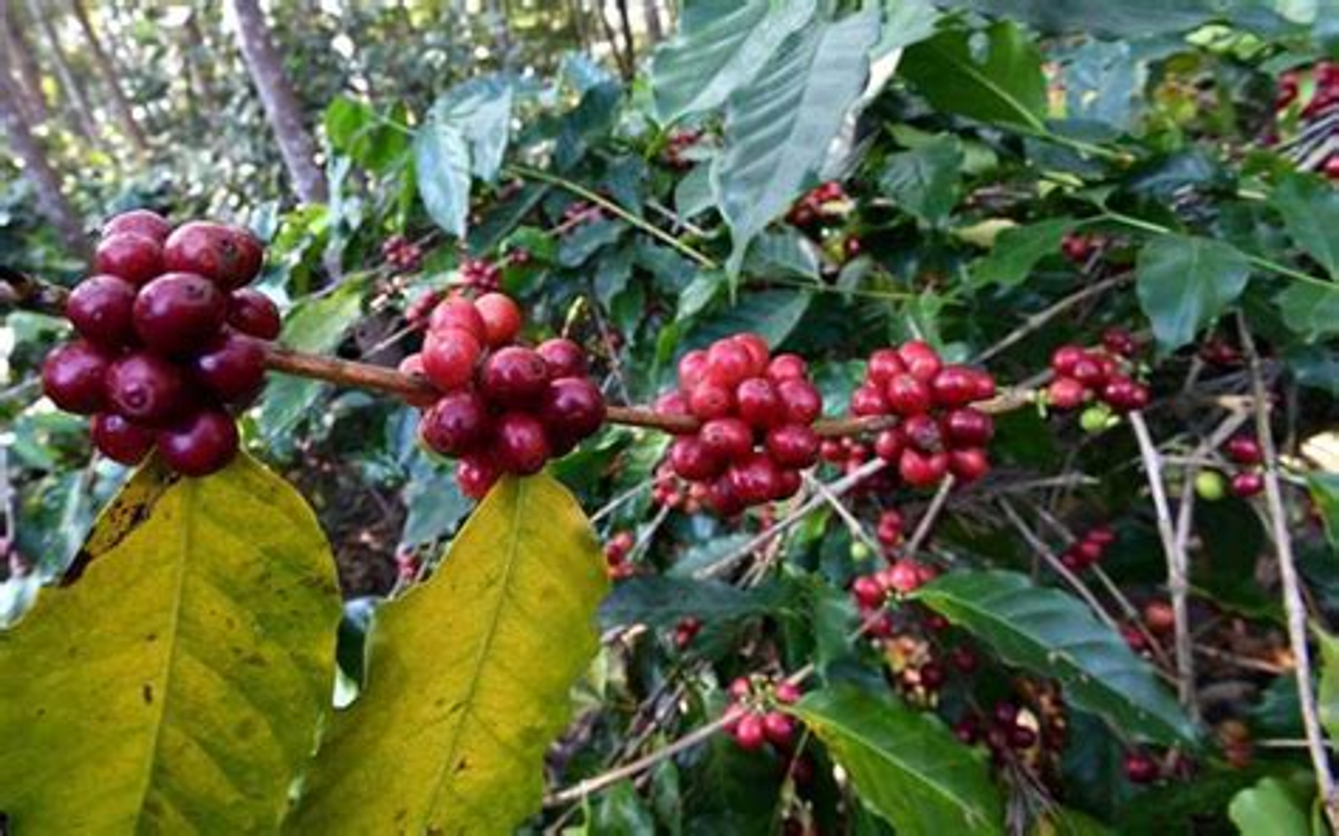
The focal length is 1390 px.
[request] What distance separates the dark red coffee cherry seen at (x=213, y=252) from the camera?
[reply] 9.0 inches
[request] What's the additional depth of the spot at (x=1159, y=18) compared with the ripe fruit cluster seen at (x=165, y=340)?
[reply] 2.5 inches
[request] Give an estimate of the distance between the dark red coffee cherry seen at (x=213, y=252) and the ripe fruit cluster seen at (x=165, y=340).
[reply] 0.7 inches
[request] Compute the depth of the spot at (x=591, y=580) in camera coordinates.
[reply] 10.4 inches
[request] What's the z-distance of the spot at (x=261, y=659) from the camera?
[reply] 9.4 inches
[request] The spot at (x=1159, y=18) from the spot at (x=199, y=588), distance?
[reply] 8.5 inches
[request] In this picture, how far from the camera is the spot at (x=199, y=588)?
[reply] 9.2 inches
